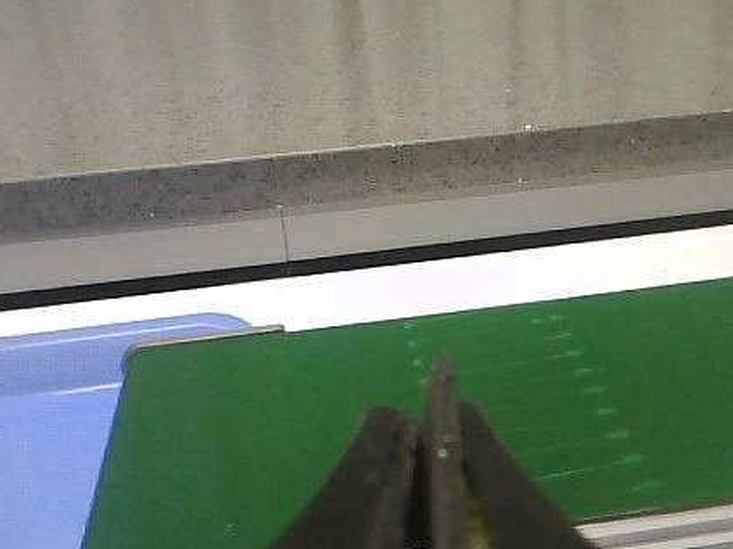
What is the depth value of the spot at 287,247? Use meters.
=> 0.596
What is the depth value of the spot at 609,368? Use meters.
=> 0.386
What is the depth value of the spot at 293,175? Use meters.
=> 0.566
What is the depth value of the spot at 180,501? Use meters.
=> 0.336
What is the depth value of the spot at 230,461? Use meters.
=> 0.352
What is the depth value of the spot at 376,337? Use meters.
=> 0.421
